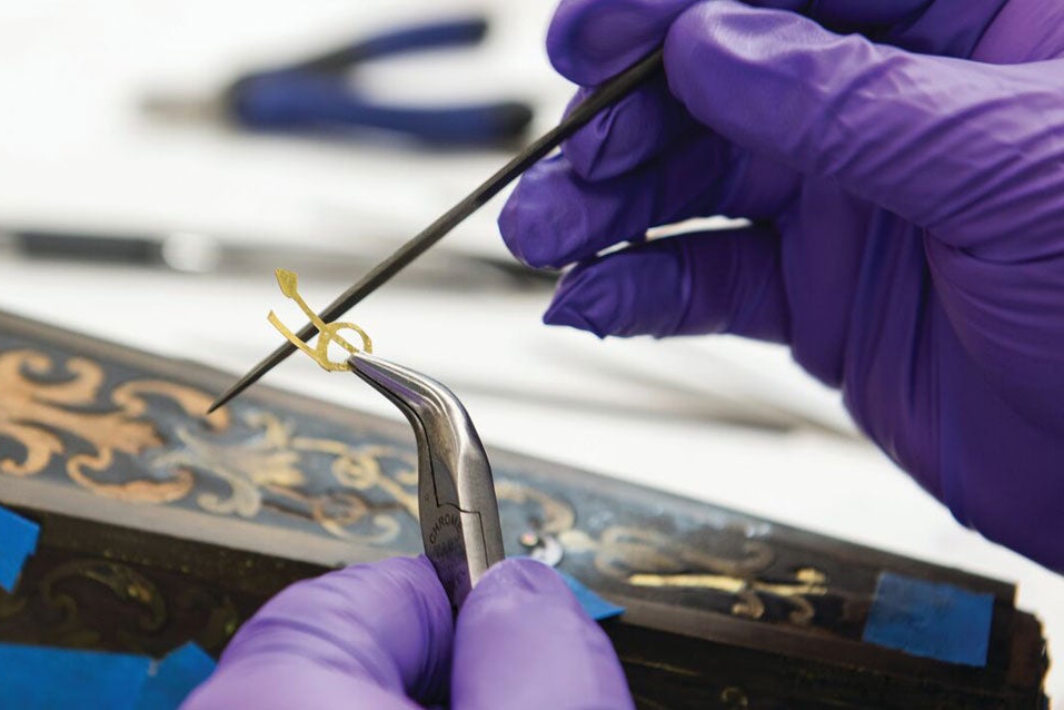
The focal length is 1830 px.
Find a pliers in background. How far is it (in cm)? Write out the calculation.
Location: (351, 107)
Edges: (146, 104), (524, 104)
Size in the image = 524 - 146 = 378 px
Physical size ≈ 11.5 cm
Depth = focal length × physical size / size in the image = 1830 × 11.5 / 378 = 55.7 cm
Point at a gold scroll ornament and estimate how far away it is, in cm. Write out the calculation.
Location: (321, 326)
Edges: (277, 280), (349, 365)
Size in the image = √((349 - 277)² + (365 - 280)²) = 111 px
Physical size ≈ 1.8 cm
Depth = focal length × physical size / size in the image = 1830 × 1.8 / 111 = 29.7 cm
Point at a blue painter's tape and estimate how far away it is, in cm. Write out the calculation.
Location: (930, 620)
Edges: (872, 605), (988, 633)
Size in the image = √((988 - 872)² + (633 - 605)²) = 119 px
Physical size ≈ 2.0 cm
Depth = focal length × physical size / size in the image = 1830 × 2.0 / 119 = 30.8 cm
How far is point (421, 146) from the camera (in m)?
0.562
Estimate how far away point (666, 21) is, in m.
0.288
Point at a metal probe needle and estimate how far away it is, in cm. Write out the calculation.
Location: (458, 213)
Edges: (209, 411), (656, 55)
Size in the image = √((656 - 209)² + (411 - 55)²) = 571 px
Physical size ≈ 8.9 cm
Depth = focal length × physical size / size in the image = 1830 × 8.9 / 571 = 28.5 cm
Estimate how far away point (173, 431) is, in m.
0.328
